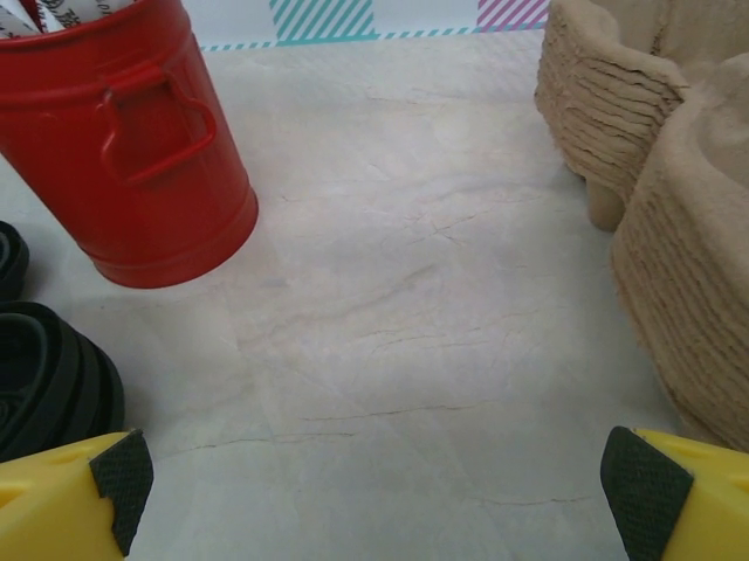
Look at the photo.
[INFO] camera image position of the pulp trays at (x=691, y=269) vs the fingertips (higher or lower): higher
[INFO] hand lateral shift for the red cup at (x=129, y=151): 8.9 centimeters left
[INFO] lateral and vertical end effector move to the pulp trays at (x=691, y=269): 7.7 centimeters right and 2.6 centimeters up
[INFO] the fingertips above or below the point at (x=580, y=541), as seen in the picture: above
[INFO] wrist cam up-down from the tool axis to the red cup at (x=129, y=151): 4.2 centimeters up
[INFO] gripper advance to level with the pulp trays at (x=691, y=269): 3.4 centimeters
